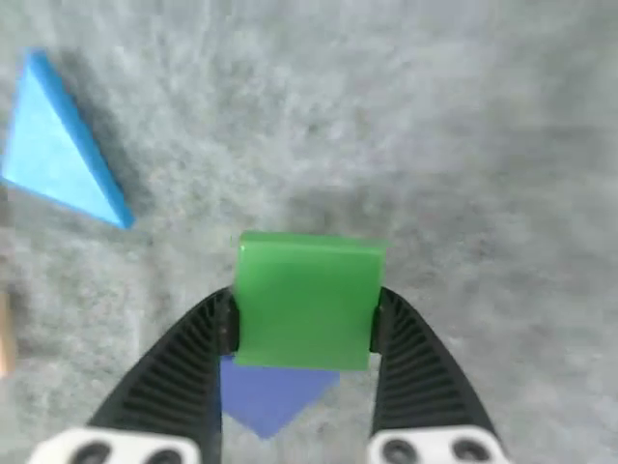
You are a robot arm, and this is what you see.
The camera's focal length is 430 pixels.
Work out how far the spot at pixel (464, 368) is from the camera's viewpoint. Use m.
0.166 m
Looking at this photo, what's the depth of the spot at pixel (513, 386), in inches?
6.7 in
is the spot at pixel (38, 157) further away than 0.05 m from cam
Yes
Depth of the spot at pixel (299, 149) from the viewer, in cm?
13.3 cm
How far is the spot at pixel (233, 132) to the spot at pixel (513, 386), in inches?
5.6 in
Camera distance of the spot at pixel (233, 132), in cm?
12.9 cm
